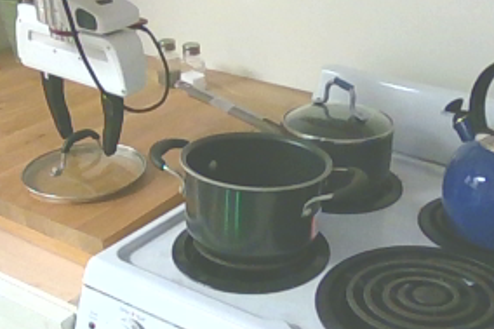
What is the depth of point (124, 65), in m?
0.816
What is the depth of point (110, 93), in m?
0.859
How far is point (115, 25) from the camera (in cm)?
80.0
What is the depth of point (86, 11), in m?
0.793
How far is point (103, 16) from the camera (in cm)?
79.3
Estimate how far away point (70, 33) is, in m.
0.834
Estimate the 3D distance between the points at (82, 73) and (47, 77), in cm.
8.1
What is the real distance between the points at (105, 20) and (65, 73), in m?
0.125
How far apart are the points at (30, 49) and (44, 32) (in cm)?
4.4
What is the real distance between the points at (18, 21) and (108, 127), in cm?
18.0
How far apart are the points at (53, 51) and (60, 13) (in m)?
0.083
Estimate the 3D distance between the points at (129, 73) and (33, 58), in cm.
16.4
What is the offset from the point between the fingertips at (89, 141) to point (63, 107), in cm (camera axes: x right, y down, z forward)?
-3.4, -4.7, -0.5
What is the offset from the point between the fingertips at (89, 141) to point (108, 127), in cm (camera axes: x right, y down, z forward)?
4.0, -1.3, -5.3
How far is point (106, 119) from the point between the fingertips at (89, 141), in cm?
7.4
